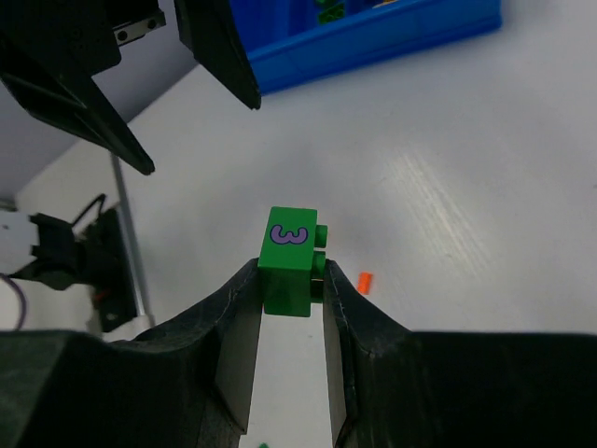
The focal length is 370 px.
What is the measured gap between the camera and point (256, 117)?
0.547 meters

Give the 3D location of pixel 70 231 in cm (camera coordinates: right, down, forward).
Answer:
(-32.7, 1.4, 50.4)

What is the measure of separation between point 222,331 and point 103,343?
4.2 cm

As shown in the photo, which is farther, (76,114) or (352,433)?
(76,114)

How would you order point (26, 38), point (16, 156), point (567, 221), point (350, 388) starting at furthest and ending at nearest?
1. point (16, 156)
2. point (567, 221)
3. point (26, 38)
4. point (350, 388)

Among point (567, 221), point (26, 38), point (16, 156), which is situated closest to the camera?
point (26, 38)

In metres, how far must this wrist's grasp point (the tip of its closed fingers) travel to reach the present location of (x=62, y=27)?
0.167

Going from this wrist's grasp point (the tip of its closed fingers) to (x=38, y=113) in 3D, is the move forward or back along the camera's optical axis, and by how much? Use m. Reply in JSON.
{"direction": "forward", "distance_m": 0.036}

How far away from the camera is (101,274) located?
557mm

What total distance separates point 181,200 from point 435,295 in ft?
1.295

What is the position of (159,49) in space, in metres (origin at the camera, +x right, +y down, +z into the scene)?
(-0.255, -0.299, 0.630)

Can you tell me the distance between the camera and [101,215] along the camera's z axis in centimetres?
62.6

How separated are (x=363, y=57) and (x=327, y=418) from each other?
0.434 m

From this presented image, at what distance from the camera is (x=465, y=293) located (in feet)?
1.212

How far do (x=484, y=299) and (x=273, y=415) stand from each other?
0.269 m

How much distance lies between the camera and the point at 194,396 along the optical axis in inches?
2.38

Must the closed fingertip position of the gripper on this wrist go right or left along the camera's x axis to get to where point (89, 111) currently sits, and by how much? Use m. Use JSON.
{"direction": "left", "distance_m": 0.092}

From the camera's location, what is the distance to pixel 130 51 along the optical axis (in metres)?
0.615

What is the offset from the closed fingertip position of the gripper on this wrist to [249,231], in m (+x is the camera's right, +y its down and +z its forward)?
(-0.071, -0.005, 0.351)

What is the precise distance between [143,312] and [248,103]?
0.437 meters

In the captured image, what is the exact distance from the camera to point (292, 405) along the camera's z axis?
41.8cm

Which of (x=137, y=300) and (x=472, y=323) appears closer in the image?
(x=472, y=323)

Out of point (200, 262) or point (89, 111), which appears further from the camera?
point (200, 262)

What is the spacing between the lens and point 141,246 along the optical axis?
0.584 meters

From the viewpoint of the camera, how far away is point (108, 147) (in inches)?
7.23

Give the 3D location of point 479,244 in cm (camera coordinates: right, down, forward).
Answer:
(17.9, 2.2, 37.5)

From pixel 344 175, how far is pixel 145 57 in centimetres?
43.6
